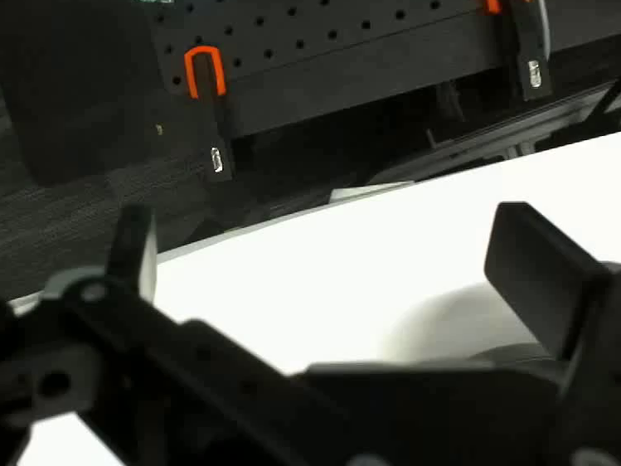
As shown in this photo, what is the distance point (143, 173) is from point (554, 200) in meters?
1.015

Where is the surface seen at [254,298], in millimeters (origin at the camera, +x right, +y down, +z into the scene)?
(-39, 45, 420)

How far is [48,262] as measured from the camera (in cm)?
132.2

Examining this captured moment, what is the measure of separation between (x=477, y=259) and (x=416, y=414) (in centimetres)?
33.0

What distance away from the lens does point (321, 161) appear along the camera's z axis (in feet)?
4.016

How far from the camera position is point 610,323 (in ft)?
0.331

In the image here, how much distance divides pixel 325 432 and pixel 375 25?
16.29 inches

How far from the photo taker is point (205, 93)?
17.74 inches

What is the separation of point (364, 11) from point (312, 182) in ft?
2.596

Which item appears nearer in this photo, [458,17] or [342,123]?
[458,17]

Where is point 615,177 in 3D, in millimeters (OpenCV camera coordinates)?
(179, -34, 389)

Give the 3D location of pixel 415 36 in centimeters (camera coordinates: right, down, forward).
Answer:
(7.4, -14.1, 44.6)

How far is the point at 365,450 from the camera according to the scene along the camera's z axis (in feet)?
0.239

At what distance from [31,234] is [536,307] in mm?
1351

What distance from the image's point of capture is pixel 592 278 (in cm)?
12.5

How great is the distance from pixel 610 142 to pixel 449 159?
602mm

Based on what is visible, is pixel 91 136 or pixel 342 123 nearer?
pixel 91 136

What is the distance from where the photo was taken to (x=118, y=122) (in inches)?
18.43

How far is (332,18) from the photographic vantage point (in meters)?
0.451

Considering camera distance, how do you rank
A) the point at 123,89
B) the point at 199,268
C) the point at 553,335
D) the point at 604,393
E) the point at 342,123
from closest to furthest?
the point at 604,393, the point at 553,335, the point at 199,268, the point at 123,89, the point at 342,123

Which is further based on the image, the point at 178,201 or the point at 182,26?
the point at 178,201

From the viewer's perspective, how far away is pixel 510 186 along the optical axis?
0.393 meters

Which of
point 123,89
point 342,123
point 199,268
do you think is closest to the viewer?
point 199,268
